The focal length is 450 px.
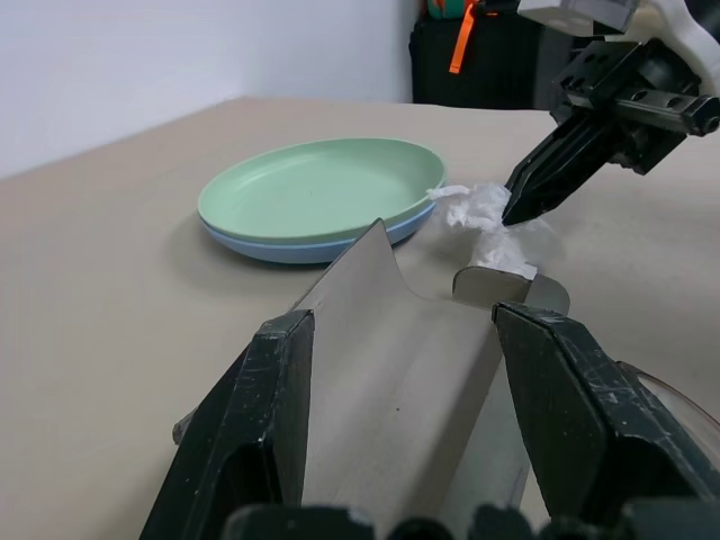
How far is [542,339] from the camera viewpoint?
0.261 ft

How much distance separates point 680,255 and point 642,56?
0.142 metres

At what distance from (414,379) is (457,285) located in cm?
6.2

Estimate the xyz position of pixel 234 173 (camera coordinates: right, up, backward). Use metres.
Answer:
(-0.114, 0.089, -0.399)

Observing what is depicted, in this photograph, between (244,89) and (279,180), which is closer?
(279,180)

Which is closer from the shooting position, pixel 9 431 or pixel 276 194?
pixel 9 431

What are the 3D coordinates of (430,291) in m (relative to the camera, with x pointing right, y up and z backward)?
(0.042, -0.012, -0.268)

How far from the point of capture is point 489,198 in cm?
24.6

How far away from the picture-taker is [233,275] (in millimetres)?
304

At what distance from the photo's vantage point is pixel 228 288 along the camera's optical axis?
0.292 meters

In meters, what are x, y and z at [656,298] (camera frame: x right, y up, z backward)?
(0.173, -0.016, -0.257)

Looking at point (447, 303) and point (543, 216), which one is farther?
point (543, 216)

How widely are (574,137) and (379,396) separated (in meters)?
0.166

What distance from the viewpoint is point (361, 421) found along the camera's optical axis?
19.5 cm

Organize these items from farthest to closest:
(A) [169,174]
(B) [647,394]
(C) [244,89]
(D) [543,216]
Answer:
(C) [244,89] > (A) [169,174] > (D) [543,216] > (B) [647,394]

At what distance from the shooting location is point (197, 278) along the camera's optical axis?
0.306 meters

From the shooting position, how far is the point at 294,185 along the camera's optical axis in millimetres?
407

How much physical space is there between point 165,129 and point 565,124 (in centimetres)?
56.0

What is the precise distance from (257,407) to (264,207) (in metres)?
0.323

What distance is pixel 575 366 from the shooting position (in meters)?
0.070

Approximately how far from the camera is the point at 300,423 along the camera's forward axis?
80mm

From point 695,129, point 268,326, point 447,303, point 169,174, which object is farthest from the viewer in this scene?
point 169,174

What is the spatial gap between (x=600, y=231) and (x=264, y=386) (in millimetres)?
313
